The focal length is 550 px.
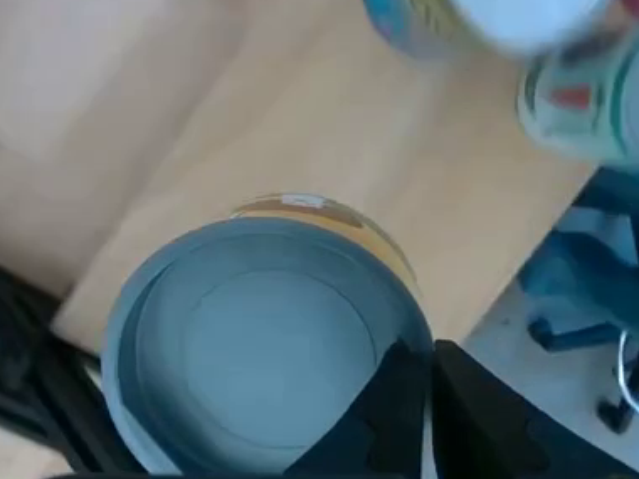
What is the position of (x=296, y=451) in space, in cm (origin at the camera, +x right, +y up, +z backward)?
(-0.5, -4.8, -12.1)

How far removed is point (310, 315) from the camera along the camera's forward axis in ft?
0.380

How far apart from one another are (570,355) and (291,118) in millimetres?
1389

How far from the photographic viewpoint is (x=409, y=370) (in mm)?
87

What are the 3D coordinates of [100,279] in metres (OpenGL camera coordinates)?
(-0.108, -0.021, -0.280)

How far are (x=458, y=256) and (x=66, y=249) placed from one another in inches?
8.65

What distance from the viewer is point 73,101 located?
29.4cm

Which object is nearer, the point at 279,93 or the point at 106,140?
the point at 279,93

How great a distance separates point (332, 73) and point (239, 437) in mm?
196

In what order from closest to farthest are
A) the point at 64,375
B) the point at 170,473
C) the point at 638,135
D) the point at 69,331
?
the point at 170,473, the point at 638,135, the point at 64,375, the point at 69,331

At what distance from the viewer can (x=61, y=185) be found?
30.4cm

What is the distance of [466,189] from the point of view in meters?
0.299

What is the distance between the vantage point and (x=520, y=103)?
0.946 ft

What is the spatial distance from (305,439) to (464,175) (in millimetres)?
211

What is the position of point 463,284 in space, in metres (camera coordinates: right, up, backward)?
(0.085, -0.027, -0.315)

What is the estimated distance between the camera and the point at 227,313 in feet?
0.386

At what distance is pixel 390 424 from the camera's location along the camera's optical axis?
67mm

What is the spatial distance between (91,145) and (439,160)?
7.29 inches

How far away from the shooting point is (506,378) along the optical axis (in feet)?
4.605

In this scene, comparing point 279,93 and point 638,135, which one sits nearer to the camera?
point 638,135

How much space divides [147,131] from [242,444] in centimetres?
22.2

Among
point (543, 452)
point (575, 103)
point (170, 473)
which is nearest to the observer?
point (543, 452)
